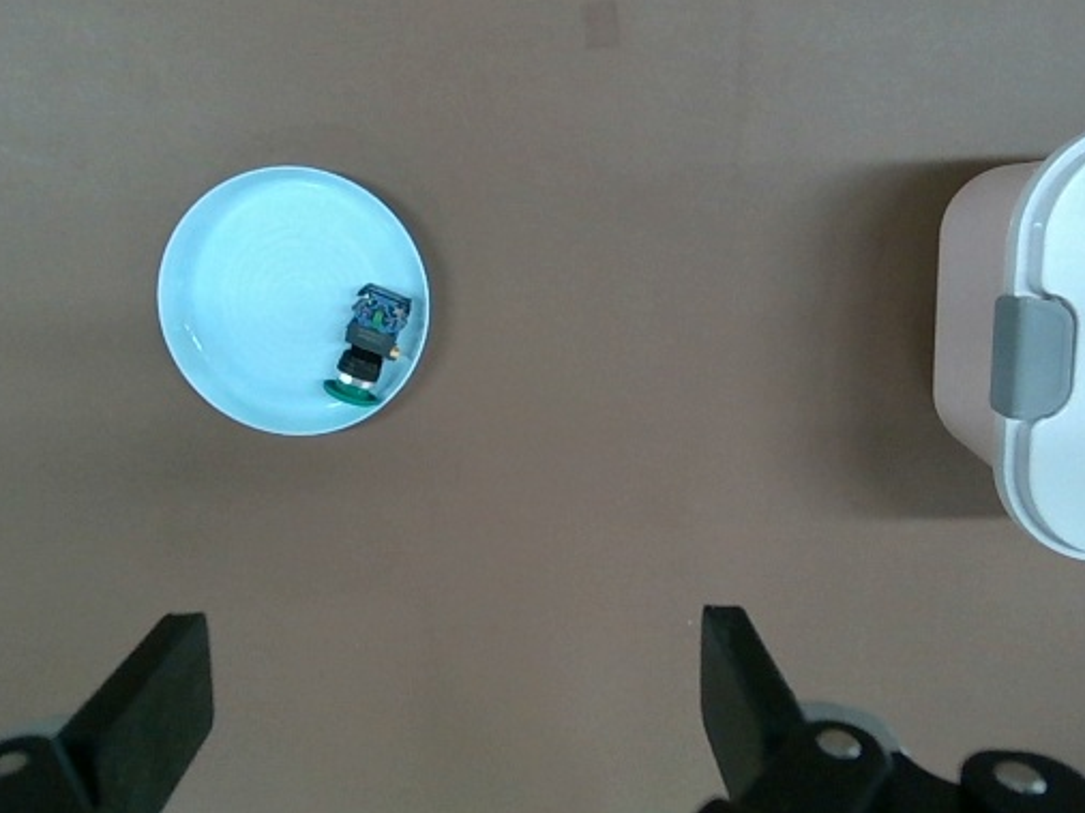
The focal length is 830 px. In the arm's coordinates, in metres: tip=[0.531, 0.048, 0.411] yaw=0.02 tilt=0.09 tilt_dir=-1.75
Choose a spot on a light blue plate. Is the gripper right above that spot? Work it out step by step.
Light blue plate: at (271, 256)
Spot straight below the gripper: (508, 294)
Gap right in the picture ≈ -0.162 m
Gap up in the picture ≈ 0.029 m
Picture right, in the arm's axes = (cos(yaw), sin(yaw)) = (cos(0.02), sin(0.02)) = (1.000, 0.020)
Picture up, in the arm's axes = (-sin(yaw), cos(yaw)) = (-0.020, 1.000)
Move = gap right × picture right + gap up × picture up = -0.162 × (1.000, 0.020) + 0.029 × (-0.020, 1.000) = (-0.163, 0.026) m
New position = tip + move = (0.531, 0.048) + (-0.163, 0.026) = (0.368, 0.074) m
Distance to move = √((-0.163)² + 0.026²) = 0.165 m
Lined up (within 0.02 m)? 0.165 ≥ 0.02, so no
